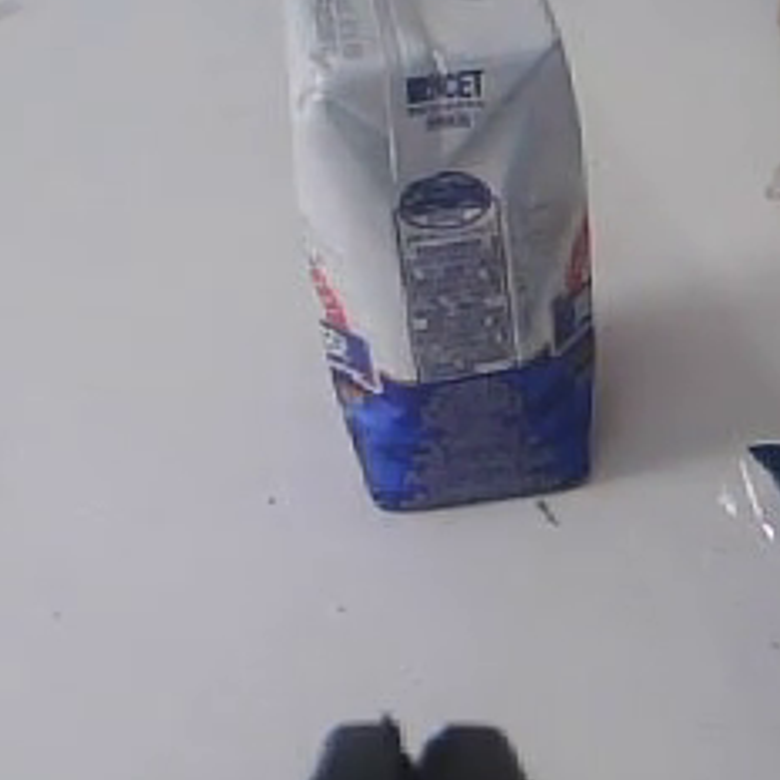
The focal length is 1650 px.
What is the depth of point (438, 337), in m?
0.30
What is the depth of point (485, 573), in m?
0.32
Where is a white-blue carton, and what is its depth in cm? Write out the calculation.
Location: (442, 223)
Edge pixels: (305, 232), (586, 204)
Size in the image = sqrt((586 - 305)^2 + (232 - 204)^2) = 282 px
Actual size: about 5.0 cm
Depth = focal length * actual size / size in the image = 1650 * 5.0 / 282 = 29.3 cm
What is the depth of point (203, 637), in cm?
31.1
